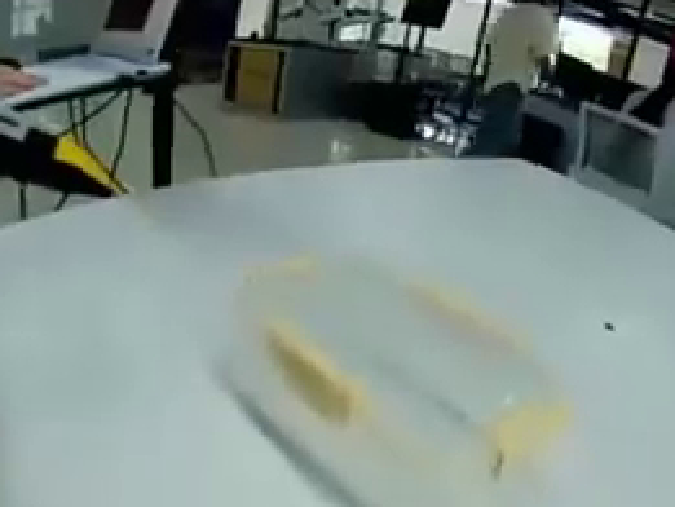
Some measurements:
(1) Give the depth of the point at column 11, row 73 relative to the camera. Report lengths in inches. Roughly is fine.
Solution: 23in.
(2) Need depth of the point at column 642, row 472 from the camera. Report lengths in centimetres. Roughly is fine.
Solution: 30cm.
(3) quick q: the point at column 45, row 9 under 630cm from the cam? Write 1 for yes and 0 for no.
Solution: 1
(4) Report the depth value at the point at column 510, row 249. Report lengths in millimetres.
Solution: 632mm.
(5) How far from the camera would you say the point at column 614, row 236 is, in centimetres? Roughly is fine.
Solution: 79cm.
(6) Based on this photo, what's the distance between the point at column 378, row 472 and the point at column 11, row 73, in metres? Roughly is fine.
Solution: 0.65m.
